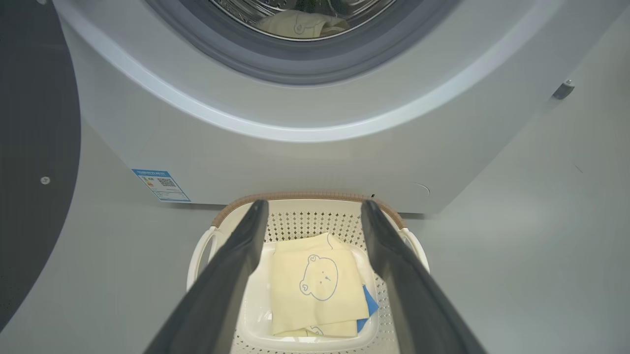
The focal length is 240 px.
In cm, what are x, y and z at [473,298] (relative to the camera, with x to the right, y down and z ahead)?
(28.9, 22.9, 42.2)

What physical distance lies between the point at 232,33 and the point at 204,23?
0.094 ft

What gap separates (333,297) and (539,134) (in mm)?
744

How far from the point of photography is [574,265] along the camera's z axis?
458 millimetres

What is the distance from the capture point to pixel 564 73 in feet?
0.751

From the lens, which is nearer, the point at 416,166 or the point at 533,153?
the point at 416,166

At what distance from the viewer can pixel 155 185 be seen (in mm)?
436

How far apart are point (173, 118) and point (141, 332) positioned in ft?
1.147

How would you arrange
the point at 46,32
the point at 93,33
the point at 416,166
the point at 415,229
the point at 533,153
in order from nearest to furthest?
the point at 46,32 < the point at 93,33 < the point at 416,166 < the point at 415,229 < the point at 533,153

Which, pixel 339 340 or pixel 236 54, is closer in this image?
pixel 236 54

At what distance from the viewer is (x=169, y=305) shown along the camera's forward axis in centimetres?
39.8

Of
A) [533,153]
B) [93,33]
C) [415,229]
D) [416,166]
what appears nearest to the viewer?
[93,33]

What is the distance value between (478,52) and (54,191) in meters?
0.421

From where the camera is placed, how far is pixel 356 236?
0.431 meters

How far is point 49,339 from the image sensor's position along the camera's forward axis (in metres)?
0.360

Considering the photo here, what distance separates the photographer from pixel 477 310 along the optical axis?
0.410m

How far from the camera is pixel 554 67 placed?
0.224 meters

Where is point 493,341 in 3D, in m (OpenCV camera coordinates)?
(0.303, 0.285, 0.385)

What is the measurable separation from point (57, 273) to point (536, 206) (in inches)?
38.92

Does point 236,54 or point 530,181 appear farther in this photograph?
point 530,181

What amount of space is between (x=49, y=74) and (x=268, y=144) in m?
0.218

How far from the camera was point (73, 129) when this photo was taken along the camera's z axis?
0.220 meters

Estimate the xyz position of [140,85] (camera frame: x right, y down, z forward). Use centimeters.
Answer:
(-19.0, -9.4, 26.4)
